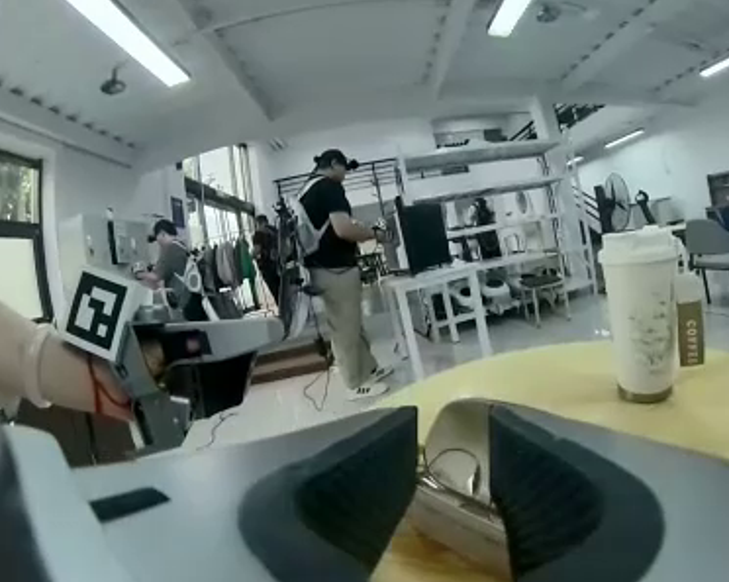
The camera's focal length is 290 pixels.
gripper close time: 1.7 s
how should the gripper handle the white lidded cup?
Keep it upright, grip gently around the body.
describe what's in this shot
A gripper's dark jaws are in the foreground by a yellow round table with a white lidded cup, while people in caps work in a bright workshop with white tables and shelves behind.
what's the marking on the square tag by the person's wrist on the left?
It's a black and white blocky fiducial-style pattern.
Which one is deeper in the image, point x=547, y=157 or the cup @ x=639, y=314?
point x=547, y=157
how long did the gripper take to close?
The gripper took 1.7 s to close.
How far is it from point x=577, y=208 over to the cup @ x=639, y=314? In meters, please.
3.78 metres
